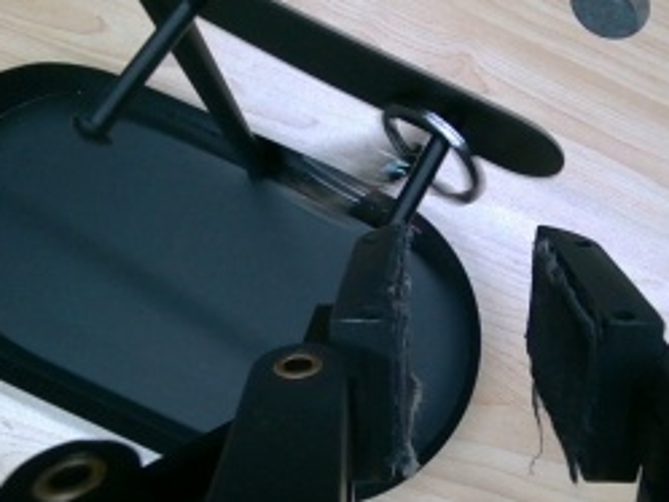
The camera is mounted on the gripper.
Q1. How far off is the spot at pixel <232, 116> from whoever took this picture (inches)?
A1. about 10.1in

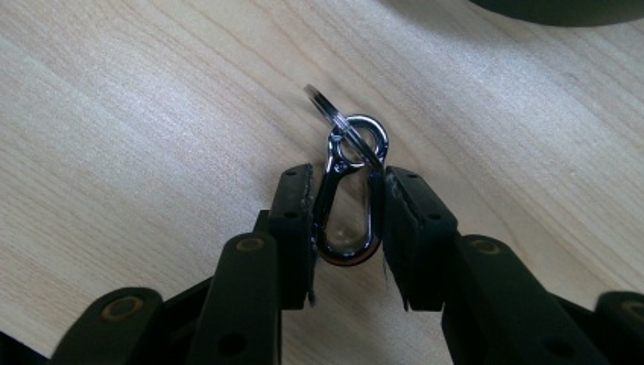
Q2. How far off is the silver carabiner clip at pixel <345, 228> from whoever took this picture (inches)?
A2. about 3.8in

